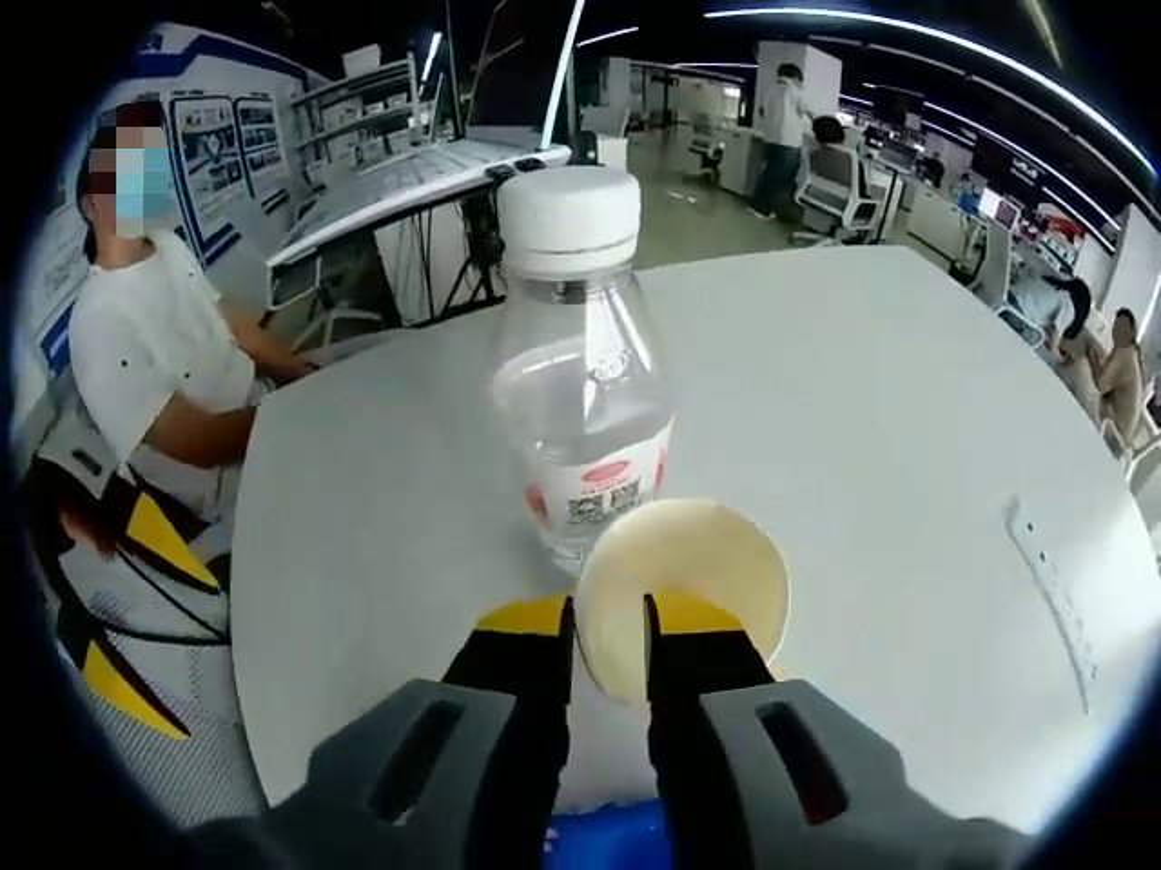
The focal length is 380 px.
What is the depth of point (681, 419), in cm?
25.5
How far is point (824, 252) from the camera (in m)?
0.485
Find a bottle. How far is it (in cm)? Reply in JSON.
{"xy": [583, 397], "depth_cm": 9.2}
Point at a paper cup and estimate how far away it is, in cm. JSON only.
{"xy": [695, 544], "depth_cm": 12.5}
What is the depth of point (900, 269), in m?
0.490
